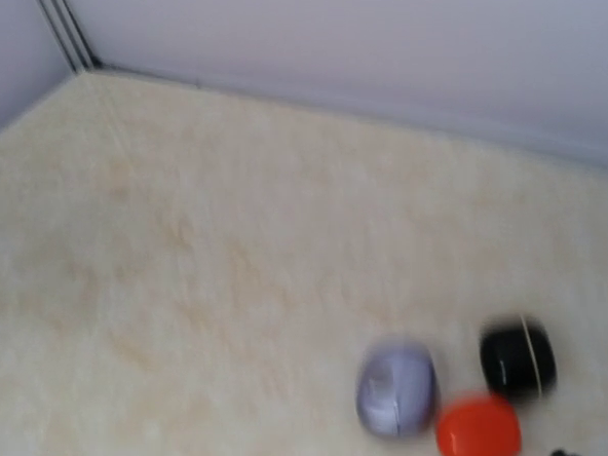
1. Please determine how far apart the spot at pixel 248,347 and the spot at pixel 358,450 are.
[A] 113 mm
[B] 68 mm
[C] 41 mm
A
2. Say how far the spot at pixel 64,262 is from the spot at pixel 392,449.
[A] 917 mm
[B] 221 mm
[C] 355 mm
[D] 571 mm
C
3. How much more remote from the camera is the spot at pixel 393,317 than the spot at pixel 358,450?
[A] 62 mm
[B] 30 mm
A
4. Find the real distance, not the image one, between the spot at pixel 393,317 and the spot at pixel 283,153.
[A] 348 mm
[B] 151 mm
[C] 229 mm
C
